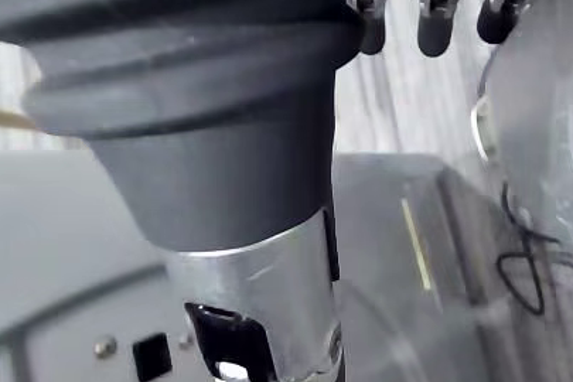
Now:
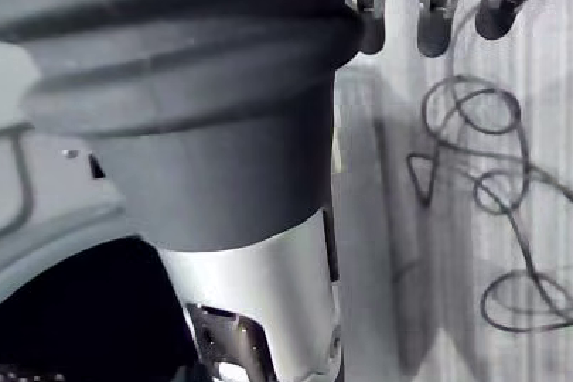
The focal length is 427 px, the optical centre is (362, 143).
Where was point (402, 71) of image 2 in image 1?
[470, 155]
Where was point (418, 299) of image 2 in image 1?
out of view
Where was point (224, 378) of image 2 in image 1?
on the gripper
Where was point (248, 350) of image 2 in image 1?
on the gripper
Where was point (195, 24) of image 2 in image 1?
on the gripper
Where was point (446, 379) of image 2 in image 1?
out of view
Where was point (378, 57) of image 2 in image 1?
[440, 143]
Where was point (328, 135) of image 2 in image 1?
on the gripper
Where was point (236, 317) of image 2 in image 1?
on the gripper
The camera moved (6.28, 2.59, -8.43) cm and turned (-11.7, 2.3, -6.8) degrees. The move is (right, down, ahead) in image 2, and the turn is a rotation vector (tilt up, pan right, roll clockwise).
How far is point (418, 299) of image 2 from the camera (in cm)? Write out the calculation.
In image 1: out of view, so can't triangulate
Depth: about 67.2 cm
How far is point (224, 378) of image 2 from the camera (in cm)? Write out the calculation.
In image 1: it moves with the camera, so can't triangulate
Depth: about 8.0 cm
